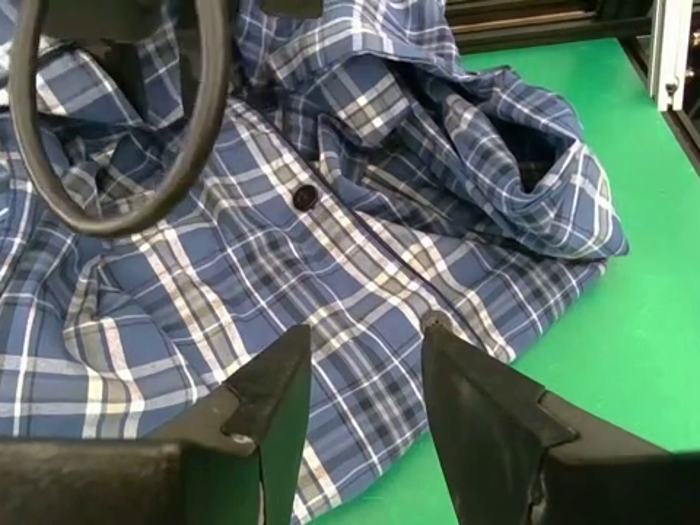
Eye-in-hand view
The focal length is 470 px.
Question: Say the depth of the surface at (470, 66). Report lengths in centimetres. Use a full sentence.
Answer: Relative to the camera, the surface at (470, 66) sits at a depth of 47.0 centimetres.

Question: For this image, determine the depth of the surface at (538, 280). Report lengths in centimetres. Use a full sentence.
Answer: The surface at (538, 280) sits 31.9 centimetres from the camera.

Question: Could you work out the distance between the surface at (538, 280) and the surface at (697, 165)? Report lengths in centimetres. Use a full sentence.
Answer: The surface at (697, 165) lies at a distance from the surface at (538, 280) of about 18.7 centimetres.

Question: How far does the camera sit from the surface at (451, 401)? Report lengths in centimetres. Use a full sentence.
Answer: The surface at (451, 401) has a depth from the camera of 8.7 centimetres.

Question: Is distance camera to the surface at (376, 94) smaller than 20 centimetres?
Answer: No

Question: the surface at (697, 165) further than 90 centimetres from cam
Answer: No

